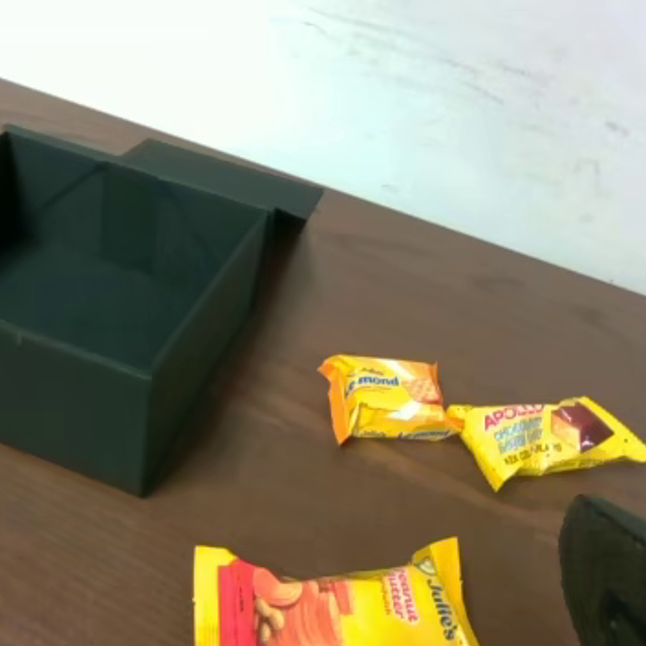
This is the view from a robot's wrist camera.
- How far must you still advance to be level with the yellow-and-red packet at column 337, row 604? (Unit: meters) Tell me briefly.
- Close to 0.091 meters.
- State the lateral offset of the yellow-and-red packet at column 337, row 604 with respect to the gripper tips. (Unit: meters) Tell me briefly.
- 0.028 meters to the right, approximately.
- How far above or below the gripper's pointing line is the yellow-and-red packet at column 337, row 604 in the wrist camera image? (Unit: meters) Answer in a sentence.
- That's 0.121 meters down, gripper frame.
